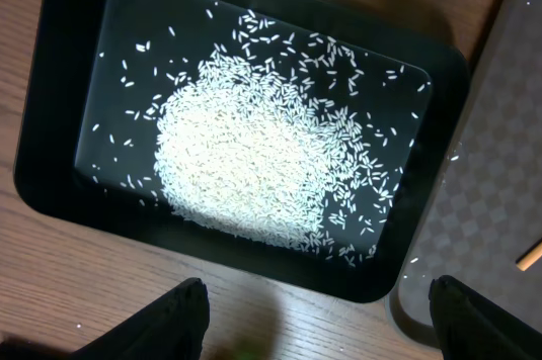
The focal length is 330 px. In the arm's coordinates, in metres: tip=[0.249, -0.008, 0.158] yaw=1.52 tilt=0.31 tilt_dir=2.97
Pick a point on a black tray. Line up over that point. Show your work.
Black tray: at (56, 191)
Going straight down, the gripper lands at: (307, 190)
Error right in the picture ≈ -0.184 m
Error up in the picture ≈ 0.001 m
Picture right, in the arm's axes = (cos(yaw), sin(yaw)) = (cos(1.52), sin(1.52)) = (0.051, 0.999)
Picture up, in the arm's axes = (-sin(yaw), cos(yaw)) = (-0.999, 0.051)
Move = error right × picture right + error up × picture up = -0.184 × (0.051, 0.999) + 0.001 × (-0.999, 0.051) = (-0.010, -0.184) m
Goal = tip + move = (0.249, -0.008) + (-0.010, -0.184) = (0.239, -0.192) m
Length of the move = √((-0.010)² + (-0.184)²) = 0.184 m
Lined up to begin with (within 0.02 m)? 0.184 ≥ 0.02, so no
